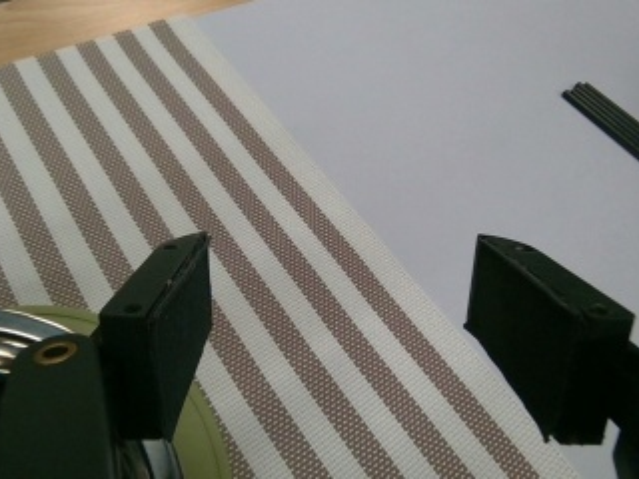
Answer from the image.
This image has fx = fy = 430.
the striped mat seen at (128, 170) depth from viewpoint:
8.3 in
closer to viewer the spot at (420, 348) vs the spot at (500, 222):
the spot at (420, 348)
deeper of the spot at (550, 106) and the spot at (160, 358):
the spot at (550, 106)
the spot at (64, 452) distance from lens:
1.9 in
